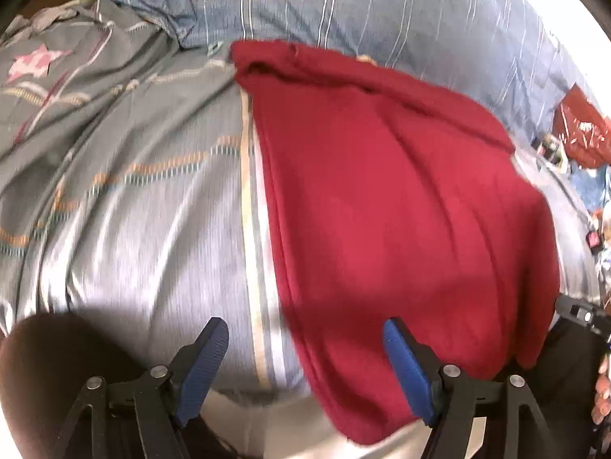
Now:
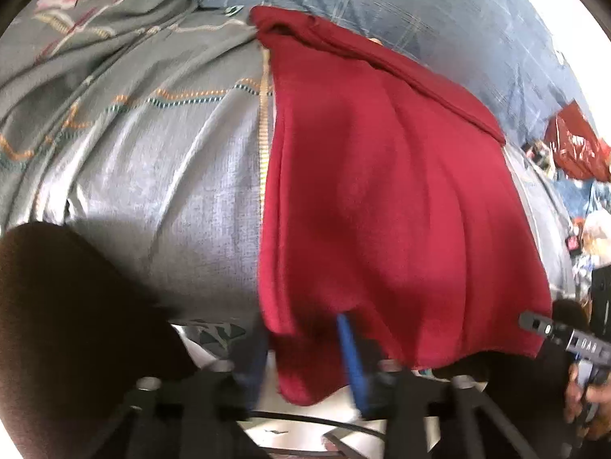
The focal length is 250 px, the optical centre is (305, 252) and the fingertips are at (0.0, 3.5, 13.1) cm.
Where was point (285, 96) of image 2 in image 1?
[269, 150]
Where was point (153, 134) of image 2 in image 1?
[134, 217]
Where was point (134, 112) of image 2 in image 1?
[114, 192]
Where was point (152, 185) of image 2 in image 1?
[139, 273]
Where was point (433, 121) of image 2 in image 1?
[436, 140]
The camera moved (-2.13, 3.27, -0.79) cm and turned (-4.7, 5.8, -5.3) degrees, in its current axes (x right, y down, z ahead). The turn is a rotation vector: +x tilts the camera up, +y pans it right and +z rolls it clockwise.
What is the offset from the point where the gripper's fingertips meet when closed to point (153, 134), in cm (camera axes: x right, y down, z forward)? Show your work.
Match in image 1: (134, 217)
Lens distortion: significant, but it mostly cancels in the depth
Without the rotation = (134, 217) rotated by (4.7, -5.8, 5.3) degrees = (96, 174)
Disparity in x = 96 - 153 = -57 px
Pixels from centre = 96 - 305 = -209 px
Depth = (focal length * move right - pixels from centre * move ahead) / disparity = (250 * (-2.13) - (-209) * (-0.79)) / (-57) = (-532.5 - 165.11) / (-57) = -697.61 / (-57) = 12.2 cm
Right of the camera ≈ -9.5 cm
Down from the camera ≈ -7.4 cm
Offset = (right, down, depth) - fingertips = (-9.5, -7.4, 12.2) - (0.0, 3.5, 13.1) = (-9.5, -10.9, -0.9) cm
If I closed now, would that point be between the fingertips? no
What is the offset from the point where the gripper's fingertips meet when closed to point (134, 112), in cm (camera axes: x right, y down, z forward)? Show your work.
Match in image 1: (114, 192)
Lens distortion: significant, but it mostly cancels in the depth
Without the rotation = (114, 192) rotated by (4.7, -5.8, 5.3) degrees = (72, 142)
Disparity in x = 72 - 134 = -62 px
Pixels from centre = 72 - 305 = -233 px
Depth = (focal length * move right - pixels from centre * move ahead) / disparity = (250 * (-2.13) - (-233) * (-0.79)) / (-62) = (-532.5 - 184.07) / (-62) = -716.57 / (-62) = 11.6 cm
Right of the camera ≈ -11.3 cm
Down from the camera ≈ -9.3 cm
Offset = (right, down, depth) - fingertips = (-11.3, -9.3, 11.6) - (0.0, 3.5, 13.1) = (-11.3, -12.8, -1.5) cm
If I closed now, would that point be between the fingertips? no
